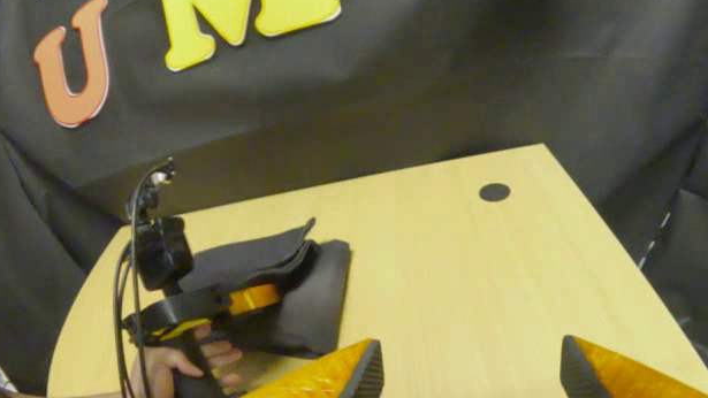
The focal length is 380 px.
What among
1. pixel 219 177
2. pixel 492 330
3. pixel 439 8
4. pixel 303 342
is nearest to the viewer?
pixel 492 330

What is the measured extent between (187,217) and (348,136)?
18.92 inches

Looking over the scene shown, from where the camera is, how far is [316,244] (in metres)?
0.614

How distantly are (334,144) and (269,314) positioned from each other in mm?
377

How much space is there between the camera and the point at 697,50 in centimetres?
43.3

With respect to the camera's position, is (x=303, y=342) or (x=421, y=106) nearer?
(x=303, y=342)

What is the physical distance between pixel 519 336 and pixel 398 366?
0.477ft

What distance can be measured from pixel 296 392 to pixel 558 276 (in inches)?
16.29

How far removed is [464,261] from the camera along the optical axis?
491 mm

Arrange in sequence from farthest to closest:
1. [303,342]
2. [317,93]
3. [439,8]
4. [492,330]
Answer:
[317,93], [439,8], [303,342], [492,330]

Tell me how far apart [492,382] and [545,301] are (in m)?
0.135

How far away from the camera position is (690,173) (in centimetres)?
59.6

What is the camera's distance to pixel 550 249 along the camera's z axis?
0.453 metres

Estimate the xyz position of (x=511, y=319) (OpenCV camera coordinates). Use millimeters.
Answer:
(178, 165, 387)

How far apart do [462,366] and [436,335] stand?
2.24 inches

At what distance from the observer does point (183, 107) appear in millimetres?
669

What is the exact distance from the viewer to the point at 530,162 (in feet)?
2.130

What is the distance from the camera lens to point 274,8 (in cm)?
54.3

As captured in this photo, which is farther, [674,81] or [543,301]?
[674,81]

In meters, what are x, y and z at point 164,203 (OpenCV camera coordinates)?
(-0.492, 0.012, 0.853)

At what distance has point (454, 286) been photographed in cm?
46.1

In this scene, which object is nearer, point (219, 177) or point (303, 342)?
point (303, 342)

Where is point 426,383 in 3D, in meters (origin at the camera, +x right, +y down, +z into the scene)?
(0.064, 0.229, 0.354)
